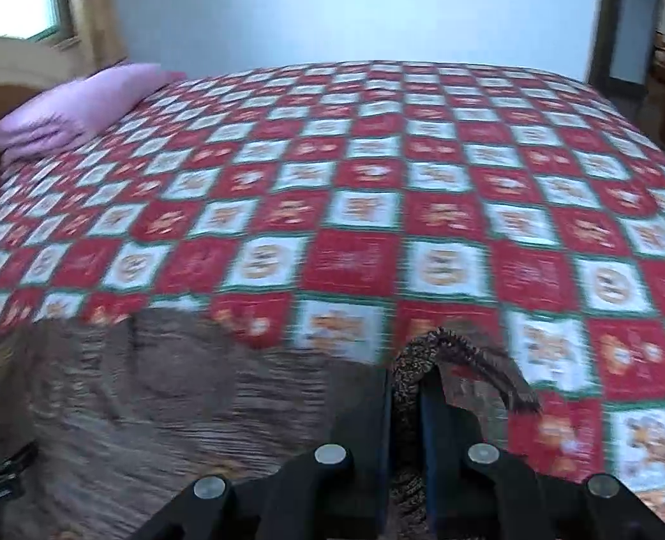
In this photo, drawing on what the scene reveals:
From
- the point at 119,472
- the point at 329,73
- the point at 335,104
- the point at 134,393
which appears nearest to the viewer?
the point at 119,472

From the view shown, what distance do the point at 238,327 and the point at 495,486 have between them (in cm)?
32.9

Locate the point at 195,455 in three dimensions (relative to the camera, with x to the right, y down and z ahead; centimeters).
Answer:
(-10.8, 13.6, 25.9)

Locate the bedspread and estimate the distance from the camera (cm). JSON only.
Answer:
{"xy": [460, 193], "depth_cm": 48.4}

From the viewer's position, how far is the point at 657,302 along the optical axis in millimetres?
307

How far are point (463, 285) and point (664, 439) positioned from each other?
240 mm

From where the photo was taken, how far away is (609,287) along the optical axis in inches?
13.20

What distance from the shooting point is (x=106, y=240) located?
503mm

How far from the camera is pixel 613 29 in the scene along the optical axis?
2.43 metres

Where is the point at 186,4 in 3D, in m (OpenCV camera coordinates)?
(-0.865, -1.415, 1.670)

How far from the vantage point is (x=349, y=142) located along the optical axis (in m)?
0.64

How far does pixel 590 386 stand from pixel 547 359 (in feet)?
0.15

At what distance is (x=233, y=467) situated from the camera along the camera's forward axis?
0.25 m

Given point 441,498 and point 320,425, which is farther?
point 320,425

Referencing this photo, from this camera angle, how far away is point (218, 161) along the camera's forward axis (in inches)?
25.49

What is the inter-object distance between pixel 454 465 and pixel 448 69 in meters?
1.18

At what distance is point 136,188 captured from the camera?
617 mm

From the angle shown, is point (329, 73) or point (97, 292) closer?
point (97, 292)

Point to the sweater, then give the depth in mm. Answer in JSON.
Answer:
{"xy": [173, 397], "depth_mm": 300}
